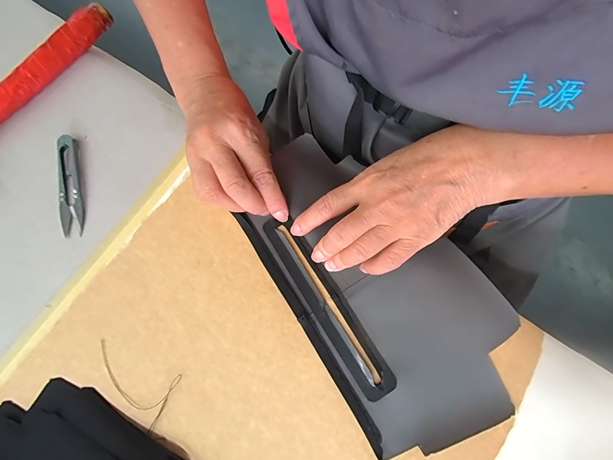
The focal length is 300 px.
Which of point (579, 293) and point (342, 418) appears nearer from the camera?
point (342, 418)

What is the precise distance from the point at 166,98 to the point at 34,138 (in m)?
0.139

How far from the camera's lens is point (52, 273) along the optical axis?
0.925 ft

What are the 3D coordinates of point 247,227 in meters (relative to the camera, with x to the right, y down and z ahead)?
(-0.056, -0.002, 0.286)

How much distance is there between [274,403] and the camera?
0.838 feet

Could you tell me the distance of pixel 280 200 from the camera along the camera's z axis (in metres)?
0.272

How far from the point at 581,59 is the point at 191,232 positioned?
296 millimetres

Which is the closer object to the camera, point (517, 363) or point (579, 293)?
point (517, 363)

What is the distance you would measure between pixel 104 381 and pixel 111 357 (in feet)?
0.064

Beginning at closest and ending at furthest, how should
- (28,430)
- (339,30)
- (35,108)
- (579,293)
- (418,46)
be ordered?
(418,46)
(339,30)
(28,430)
(35,108)
(579,293)

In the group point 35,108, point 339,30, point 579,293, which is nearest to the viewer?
point 339,30

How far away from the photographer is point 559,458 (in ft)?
0.784

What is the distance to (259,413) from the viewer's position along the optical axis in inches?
9.99

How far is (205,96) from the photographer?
267 mm

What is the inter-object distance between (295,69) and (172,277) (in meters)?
0.306

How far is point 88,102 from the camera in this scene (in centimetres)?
32.8

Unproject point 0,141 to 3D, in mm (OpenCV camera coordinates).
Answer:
(-316, -91, 314)

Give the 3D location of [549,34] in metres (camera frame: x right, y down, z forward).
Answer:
(0.122, -0.098, 0.154)

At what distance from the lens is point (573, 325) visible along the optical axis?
162.8 cm

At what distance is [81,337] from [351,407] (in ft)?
0.796

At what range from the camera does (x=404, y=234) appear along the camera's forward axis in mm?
231

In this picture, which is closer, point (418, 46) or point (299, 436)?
point (418, 46)

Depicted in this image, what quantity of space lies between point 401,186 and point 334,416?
0.193m
